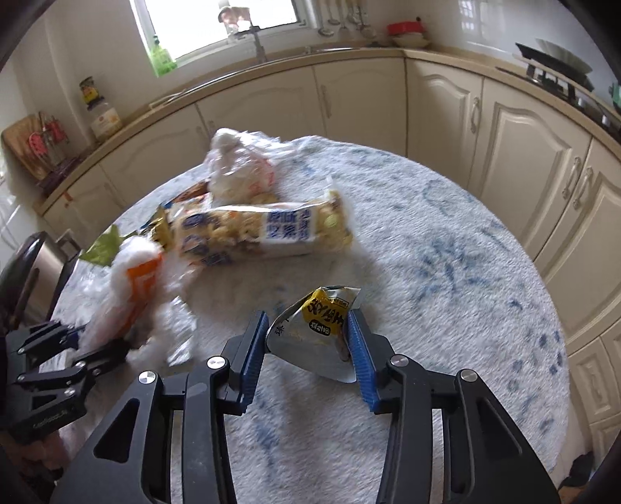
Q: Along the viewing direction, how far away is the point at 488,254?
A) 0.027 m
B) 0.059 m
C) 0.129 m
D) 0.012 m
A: C) 0.129 m
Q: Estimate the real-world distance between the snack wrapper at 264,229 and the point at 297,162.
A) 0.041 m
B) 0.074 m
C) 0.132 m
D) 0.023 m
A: C) 0.132 m
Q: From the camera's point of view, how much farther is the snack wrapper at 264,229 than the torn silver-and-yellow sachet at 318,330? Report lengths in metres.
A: 0.028 m
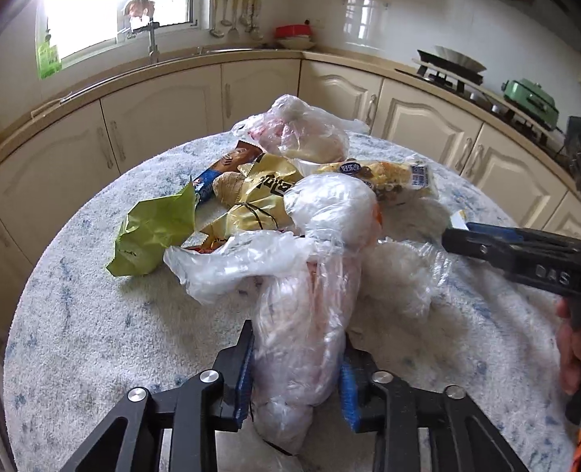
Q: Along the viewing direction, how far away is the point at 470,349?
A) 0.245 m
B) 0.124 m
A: B) 0.124 m
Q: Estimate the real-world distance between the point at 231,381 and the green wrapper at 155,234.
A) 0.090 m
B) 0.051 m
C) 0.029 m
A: A) 0.090 m
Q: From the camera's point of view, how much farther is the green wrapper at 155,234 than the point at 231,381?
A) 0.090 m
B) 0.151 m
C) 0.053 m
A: C) 0.053 m
